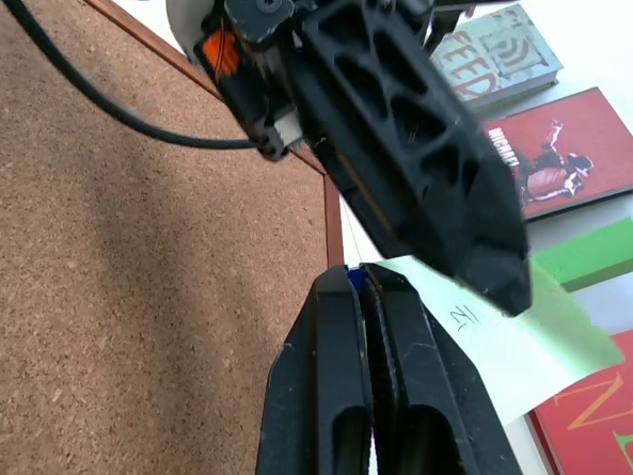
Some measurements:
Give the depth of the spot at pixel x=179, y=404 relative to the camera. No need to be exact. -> 183 mm
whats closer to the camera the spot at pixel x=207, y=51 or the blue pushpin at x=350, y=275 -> the blue pushpin at x=350, y=275
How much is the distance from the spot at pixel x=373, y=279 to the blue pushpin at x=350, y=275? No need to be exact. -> 6 mm
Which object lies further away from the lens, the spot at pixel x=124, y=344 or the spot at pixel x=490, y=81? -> the spot at pixel x=490, y=81
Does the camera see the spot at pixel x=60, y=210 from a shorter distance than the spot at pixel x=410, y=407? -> no
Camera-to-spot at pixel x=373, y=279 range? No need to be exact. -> 84 mm
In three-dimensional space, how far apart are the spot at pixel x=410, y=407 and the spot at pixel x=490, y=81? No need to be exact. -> 787 mm
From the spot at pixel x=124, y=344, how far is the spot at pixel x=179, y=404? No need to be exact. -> 36 mm
